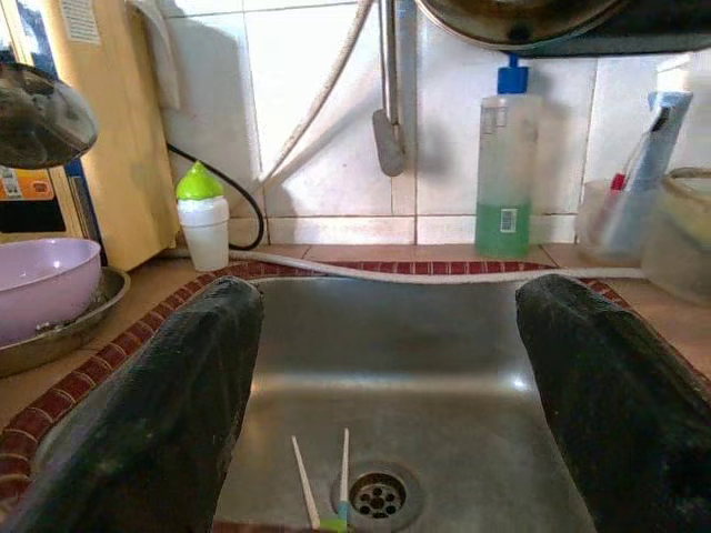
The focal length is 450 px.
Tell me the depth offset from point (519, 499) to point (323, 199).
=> Approximately 0.173m.
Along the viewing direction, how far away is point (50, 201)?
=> Somewhere near 0.415m.
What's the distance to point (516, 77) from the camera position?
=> The camera is 0.447m from point (516, 77).
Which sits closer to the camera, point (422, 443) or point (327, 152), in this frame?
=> I'd say point (422, 443).
